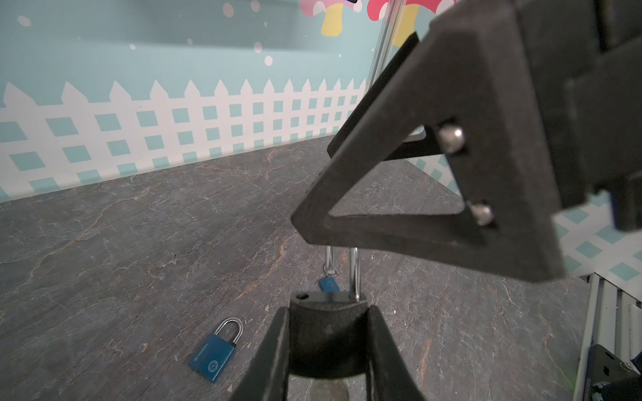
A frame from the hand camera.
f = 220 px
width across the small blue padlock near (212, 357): 4 centimeters
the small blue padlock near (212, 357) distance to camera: 26 centimeters
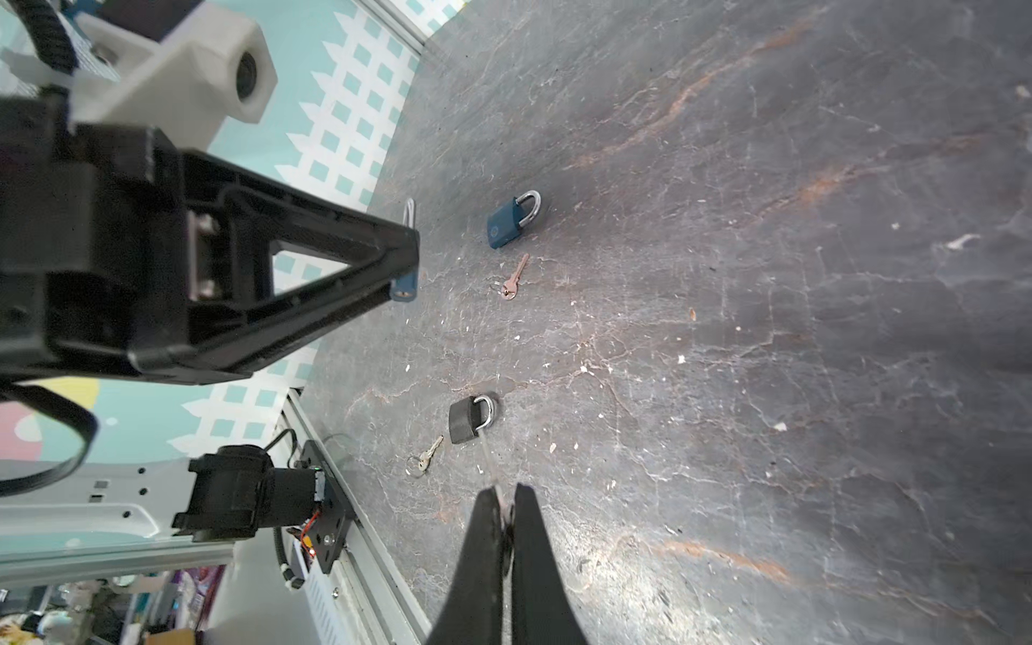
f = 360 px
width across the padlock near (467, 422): 4 centimeters
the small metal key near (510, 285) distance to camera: 33 centimeters
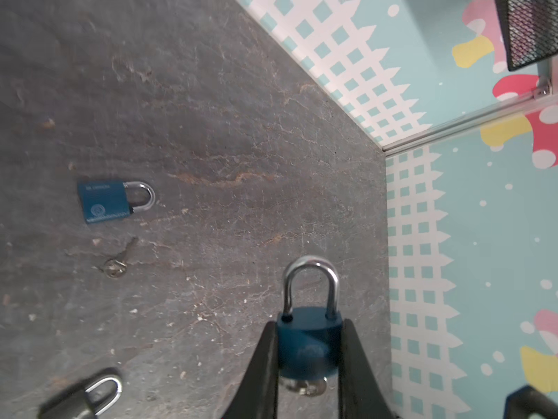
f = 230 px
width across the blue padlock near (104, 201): 4 centimeters
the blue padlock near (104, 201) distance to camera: 23 centimeters
